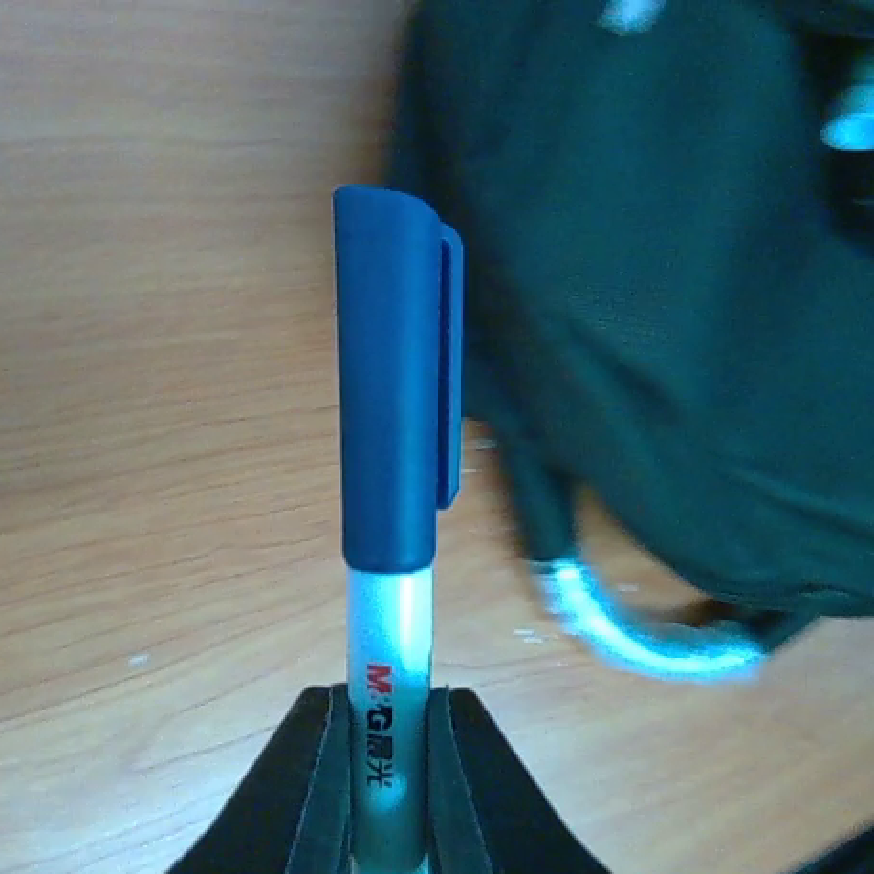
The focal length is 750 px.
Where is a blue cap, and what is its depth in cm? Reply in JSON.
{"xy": [398, 253], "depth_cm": 7.6}
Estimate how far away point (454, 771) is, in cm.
7.0
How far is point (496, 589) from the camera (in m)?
0.266
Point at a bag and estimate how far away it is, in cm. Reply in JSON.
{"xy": [733, 329], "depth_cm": 23.0}
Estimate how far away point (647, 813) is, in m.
0.279
